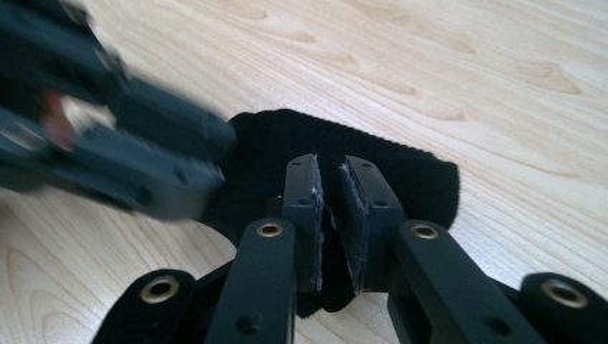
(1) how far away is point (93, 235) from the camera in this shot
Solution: Point (93, 235) sits about 16.3 centimetres away.
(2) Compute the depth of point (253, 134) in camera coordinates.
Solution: Around 13.1 centimetres.
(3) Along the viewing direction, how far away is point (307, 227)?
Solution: Estimated at 7.8 centimetres.
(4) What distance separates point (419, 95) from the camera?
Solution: Depth: 19.7 centimetres.
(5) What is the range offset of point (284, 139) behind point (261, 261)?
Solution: Around 6.4 centimetres deeper.
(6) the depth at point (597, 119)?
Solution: It's roughly 18.1 centimetres from the lens.
